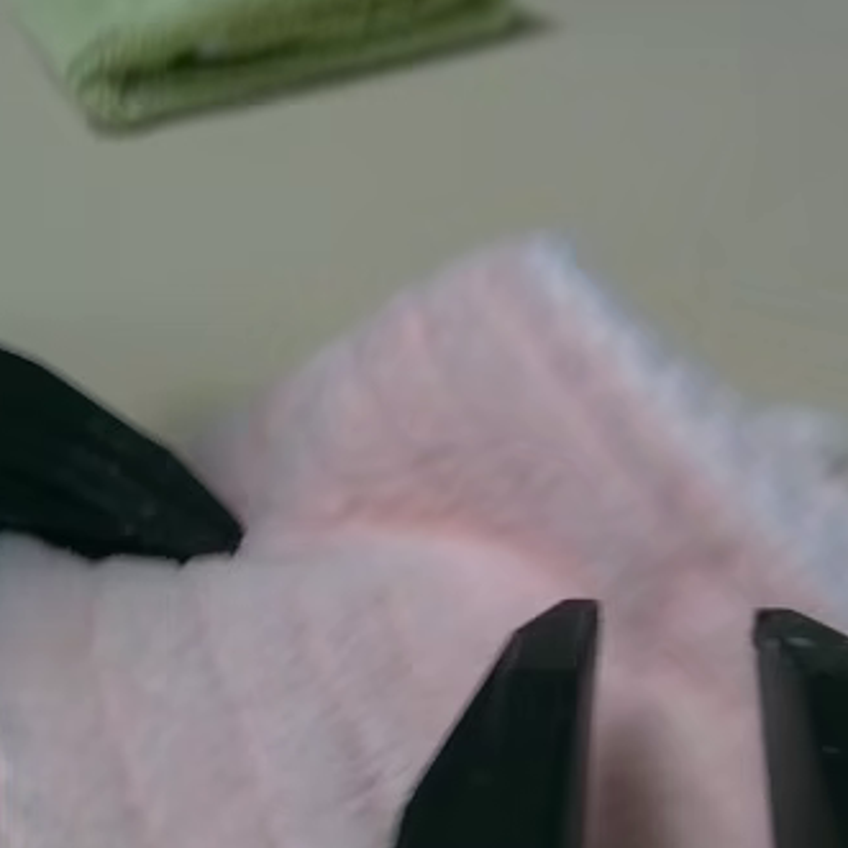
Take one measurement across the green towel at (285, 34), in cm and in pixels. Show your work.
True size ≈ 16.7 cm
Edges: (32, 34), (488, 34)
Size in pixels = 488 - 32 = 456 px
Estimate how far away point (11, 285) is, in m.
0.271
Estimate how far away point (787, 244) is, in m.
0.282
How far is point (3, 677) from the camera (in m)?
0.142
